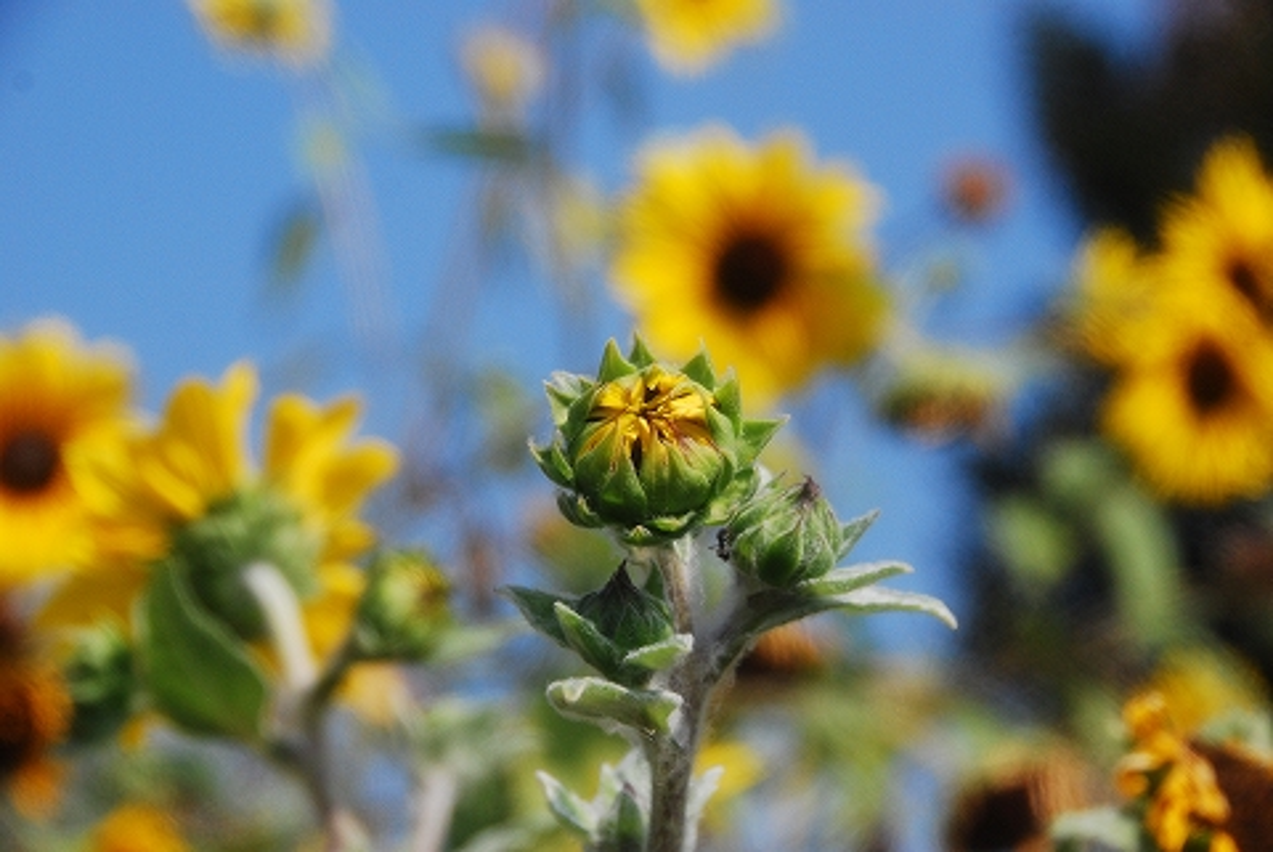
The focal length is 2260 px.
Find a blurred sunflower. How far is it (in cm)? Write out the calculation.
Location: (229, 492)
Edges: (99, 521), (393, 471)
Apparent size = √((393 - 99)² + (521 - 471)²) = 298 px
Actual size ≈ 8.0 cm
Depth = focal length × actual size / apparent size = 2260 × 8.0 / 298 = 60.7 cm
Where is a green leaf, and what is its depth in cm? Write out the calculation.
Location: (197, 664)
Edges: (149, 587), (250, 739)
Apparent size = √((250 - 149)² + (739 - 587)²) = 182 px
Actual size ≈ 4.2 cm
Depth = focal length × actual size / apparent size = 2260 × 4.2 / 182 = 52.2 cm
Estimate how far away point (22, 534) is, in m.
0.861
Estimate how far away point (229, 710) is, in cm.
53.1
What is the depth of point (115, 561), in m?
0.605
